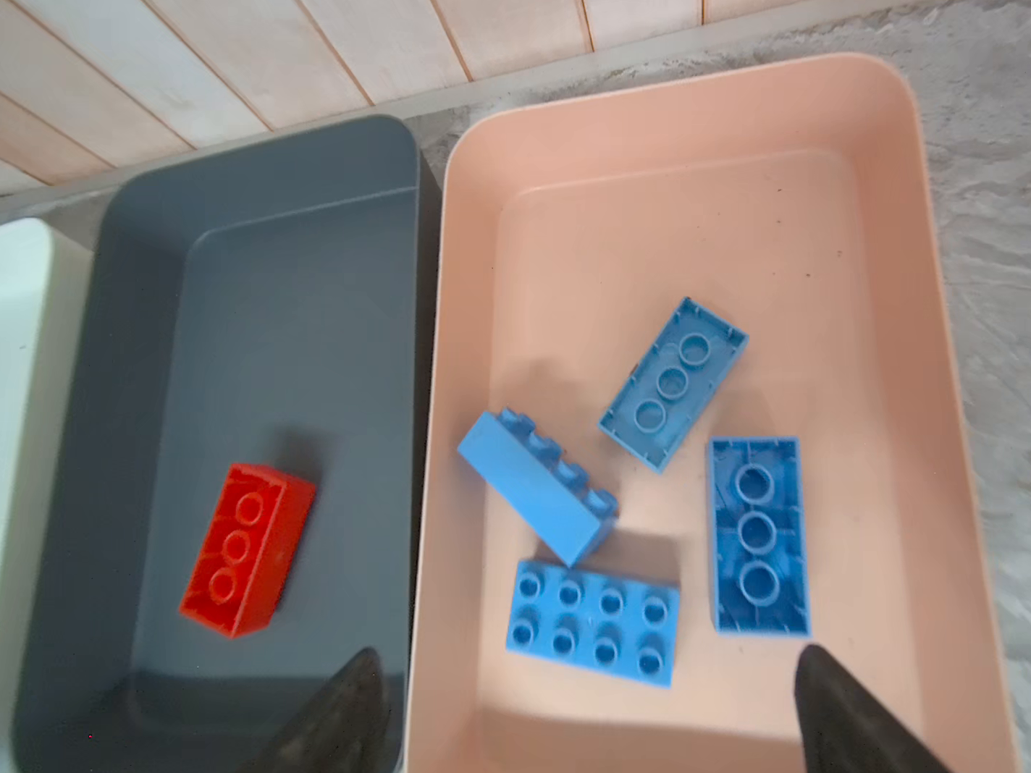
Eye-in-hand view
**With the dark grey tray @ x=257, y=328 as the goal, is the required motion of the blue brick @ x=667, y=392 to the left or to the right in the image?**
left

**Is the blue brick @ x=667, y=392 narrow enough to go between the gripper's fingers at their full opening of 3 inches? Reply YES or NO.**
YES

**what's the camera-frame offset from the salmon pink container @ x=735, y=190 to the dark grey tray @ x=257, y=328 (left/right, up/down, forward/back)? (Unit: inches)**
left by 9.8 inches, down by 2.2 inches, forward by 1.7 inches

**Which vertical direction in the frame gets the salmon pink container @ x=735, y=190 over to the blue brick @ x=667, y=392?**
down

